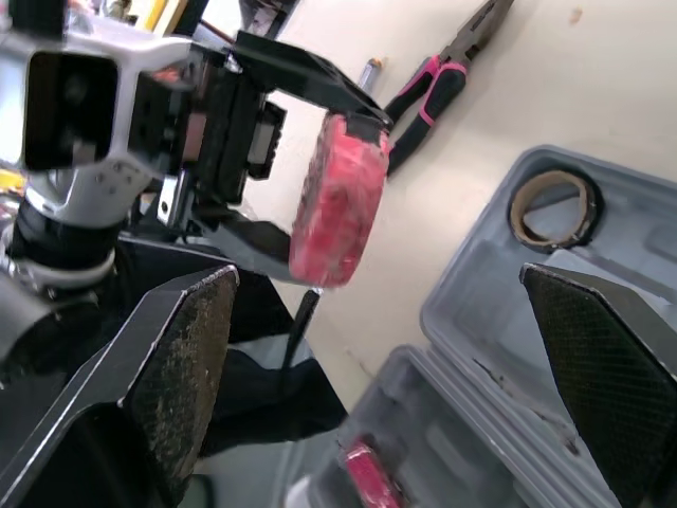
Query: Now determine: the spot at pixel (x=383, y=74) or the spot at pixel (x=526, y=283), which is farther from the camera?
Result: the spot at pixel (x=383, y=74)
Query: Let me know how far beyond the spot at pixel (x=34, y=58) the spot at pixel (x=237, y=124) sits along the viewing direction. Answer in cm.
Result: 5.8 centimetres
Query: Checking: how far is the spot at pixel (x=509, y=352) from my camera right now, in cm?
Result: 19.8 centimetres
